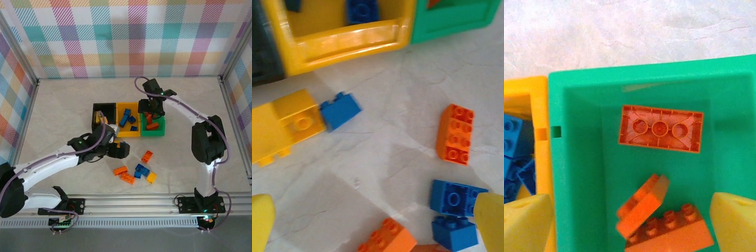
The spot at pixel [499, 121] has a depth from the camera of 10.8 inches.
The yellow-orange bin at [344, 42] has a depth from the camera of 6.8 inches.
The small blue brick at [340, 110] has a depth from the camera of 6.9 inches.
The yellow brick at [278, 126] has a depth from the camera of 6.1 inches.
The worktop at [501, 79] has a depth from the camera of 11.3 inches.
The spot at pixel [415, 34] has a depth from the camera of 7.9 inches.
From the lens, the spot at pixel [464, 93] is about 10.3 inches away.
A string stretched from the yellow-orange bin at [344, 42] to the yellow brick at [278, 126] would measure 3.5 inches.
